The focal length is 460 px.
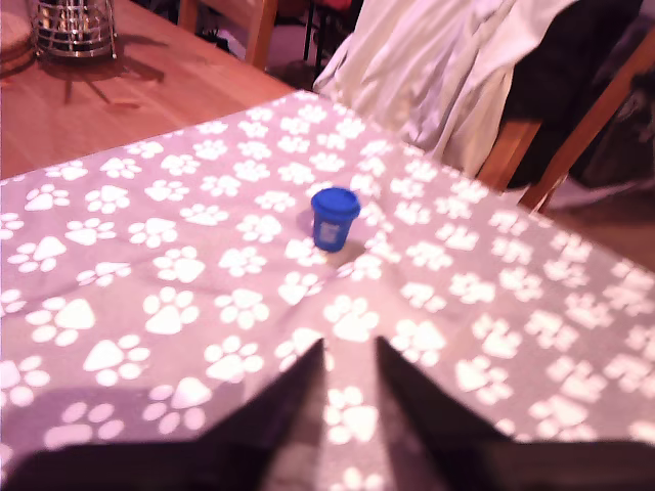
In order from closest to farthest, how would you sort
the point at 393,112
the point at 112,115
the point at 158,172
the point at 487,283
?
the point at 487,283 → the point at 158,172 → the point at 112,115 → the point at 393,112

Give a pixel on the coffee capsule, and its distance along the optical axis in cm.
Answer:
(335, 217), 31.8 cm

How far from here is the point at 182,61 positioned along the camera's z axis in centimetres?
60.6

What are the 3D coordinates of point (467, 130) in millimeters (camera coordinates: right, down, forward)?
(169, -148, 573)

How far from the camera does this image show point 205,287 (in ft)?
0.972

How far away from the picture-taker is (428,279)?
33.6 cm

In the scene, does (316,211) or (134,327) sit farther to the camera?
(316,211)

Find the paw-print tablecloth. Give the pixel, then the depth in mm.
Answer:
(185, 308), 281 mm

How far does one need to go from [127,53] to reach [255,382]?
527 mm

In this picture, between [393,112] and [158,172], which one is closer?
[158,172]

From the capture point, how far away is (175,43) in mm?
658

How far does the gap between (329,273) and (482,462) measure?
27.3cm

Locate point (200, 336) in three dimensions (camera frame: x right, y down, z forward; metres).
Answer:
(-0.076, 0.050, 0.268)

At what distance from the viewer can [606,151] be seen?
2.021m

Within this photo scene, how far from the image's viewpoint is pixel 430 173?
461mm

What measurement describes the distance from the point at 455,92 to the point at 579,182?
1.876m

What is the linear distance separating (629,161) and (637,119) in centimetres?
21.1

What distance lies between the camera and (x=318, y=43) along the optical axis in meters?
2.375

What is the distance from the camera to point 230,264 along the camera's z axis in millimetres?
318
